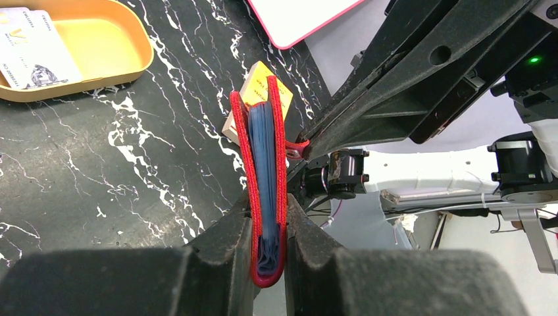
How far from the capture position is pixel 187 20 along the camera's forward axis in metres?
0.494

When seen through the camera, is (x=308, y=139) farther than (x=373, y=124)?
No

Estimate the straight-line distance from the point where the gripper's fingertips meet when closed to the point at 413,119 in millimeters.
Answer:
104

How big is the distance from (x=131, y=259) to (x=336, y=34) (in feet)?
2.504

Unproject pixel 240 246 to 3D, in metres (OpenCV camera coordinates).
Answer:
(-0.009, 0.023, 0.076)

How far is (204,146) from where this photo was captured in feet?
1.538

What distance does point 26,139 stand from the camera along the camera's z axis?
0.315 meters

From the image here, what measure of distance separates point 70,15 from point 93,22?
0.093ft

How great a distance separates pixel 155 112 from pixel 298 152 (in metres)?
0.336

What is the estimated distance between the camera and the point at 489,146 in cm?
43.5

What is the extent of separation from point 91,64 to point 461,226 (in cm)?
362.9

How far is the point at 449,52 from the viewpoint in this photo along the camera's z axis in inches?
5.20

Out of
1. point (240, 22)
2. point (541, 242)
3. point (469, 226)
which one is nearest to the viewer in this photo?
point (240, 22)

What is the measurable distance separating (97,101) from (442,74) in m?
0.392

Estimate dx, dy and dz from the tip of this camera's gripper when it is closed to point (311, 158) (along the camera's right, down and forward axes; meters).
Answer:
(0.023, -0.019, 0.009)

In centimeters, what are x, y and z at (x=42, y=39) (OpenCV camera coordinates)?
(-26.0, -13.6, 31.6)

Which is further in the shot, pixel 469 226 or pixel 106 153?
pixel 469 226

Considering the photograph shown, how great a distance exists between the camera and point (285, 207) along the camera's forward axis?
10.4 cm

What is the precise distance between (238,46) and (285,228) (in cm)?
53.2

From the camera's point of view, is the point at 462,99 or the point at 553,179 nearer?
the point at 462,99

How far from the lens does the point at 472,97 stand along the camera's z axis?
0.157 metres

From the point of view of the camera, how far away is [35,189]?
1.023ft

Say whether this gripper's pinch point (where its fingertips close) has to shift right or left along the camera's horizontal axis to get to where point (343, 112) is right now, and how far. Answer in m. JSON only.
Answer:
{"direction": "right", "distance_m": 0.039}

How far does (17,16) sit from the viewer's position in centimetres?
30.5

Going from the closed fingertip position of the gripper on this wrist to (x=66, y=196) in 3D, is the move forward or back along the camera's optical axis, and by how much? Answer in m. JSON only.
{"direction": "forward", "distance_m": 0.180}

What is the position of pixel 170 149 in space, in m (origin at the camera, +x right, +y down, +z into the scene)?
(-0.155, -0.016, 0.428)

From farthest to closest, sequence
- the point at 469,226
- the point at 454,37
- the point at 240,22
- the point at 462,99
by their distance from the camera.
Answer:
1. the point at 469,226
2. the point at 240,22
3. the point at 462,99
4. the point at 454,37
